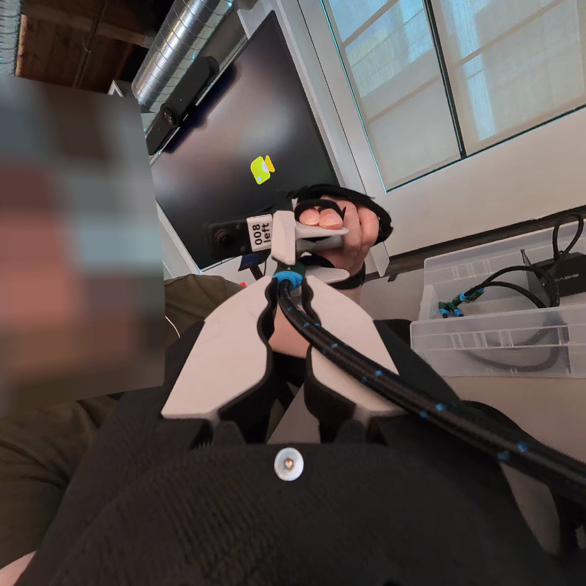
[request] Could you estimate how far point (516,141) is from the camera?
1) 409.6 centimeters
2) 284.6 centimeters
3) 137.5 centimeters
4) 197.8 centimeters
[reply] 4)
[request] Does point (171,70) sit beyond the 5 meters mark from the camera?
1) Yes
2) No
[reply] 2)
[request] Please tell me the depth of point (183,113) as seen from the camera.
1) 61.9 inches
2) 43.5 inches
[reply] 1)
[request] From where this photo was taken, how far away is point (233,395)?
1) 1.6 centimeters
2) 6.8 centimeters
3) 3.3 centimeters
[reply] 2)
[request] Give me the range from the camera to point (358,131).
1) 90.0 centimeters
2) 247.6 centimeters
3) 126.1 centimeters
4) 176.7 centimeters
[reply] 2)
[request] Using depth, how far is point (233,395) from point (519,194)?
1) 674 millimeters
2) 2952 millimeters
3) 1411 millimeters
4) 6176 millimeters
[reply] 2)
